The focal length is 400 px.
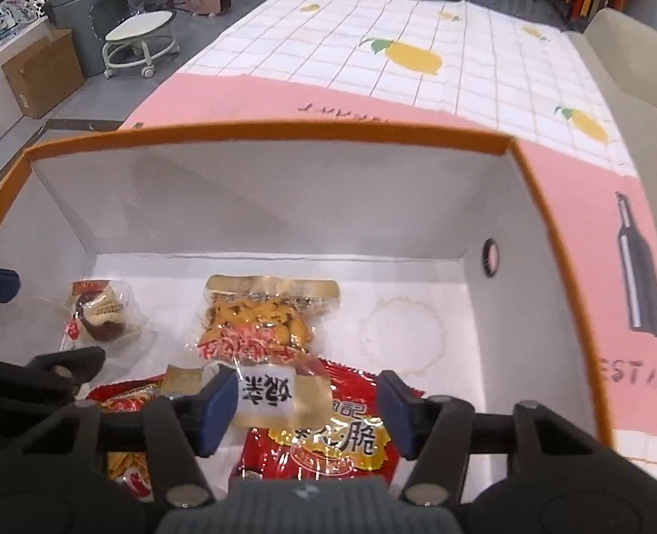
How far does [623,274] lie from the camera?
28.2cm

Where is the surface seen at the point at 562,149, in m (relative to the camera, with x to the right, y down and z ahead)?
(0.255, -0.129, 0.379)

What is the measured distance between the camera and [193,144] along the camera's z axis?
19.9 centimetres

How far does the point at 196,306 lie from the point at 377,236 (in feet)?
0.418

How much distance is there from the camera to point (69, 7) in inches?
40.25

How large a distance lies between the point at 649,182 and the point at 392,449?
1.458ft

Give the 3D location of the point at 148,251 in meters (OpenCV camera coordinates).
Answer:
(-0.131, -0.012, 0.277)

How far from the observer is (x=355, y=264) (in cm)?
27.9

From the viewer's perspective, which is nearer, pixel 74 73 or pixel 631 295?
pixel 631 295

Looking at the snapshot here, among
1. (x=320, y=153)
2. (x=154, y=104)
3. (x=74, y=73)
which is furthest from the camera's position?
(x=74, y=73)

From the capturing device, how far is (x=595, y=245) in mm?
302

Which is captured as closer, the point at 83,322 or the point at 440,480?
the point at 440,480

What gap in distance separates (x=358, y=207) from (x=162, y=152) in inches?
4.62

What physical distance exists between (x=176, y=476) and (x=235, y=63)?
0.508 meters

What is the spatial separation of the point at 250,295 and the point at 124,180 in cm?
10.6

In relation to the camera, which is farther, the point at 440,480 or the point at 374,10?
the point at 374,10

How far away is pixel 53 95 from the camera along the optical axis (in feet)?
3.738

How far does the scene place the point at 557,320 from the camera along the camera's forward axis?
0.506ft

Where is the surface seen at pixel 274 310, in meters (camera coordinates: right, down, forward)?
(-0.031, 0.025, 0.230)

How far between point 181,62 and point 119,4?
0.476m

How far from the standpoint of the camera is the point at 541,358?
0.546 ft

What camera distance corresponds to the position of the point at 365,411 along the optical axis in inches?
7.89

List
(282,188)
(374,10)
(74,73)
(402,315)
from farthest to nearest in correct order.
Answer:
(74,73) > (374,10) > (402,315) > (282,188)
